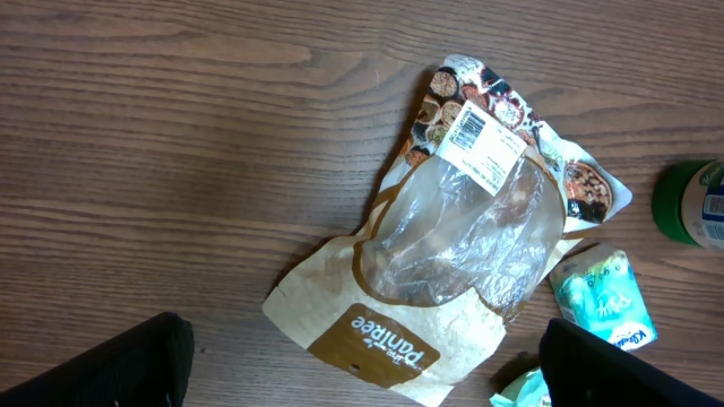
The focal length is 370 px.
shift to point the gripper at the white barcode sticker near 481,147 (millimeters; positive means left and up): (-71, 6)
the white barcode sticker near 481,147 axial distance ahead of gripper (millimeters): 143
remaining TCP advance to the snack bag near 398,303 (millimeters): 104
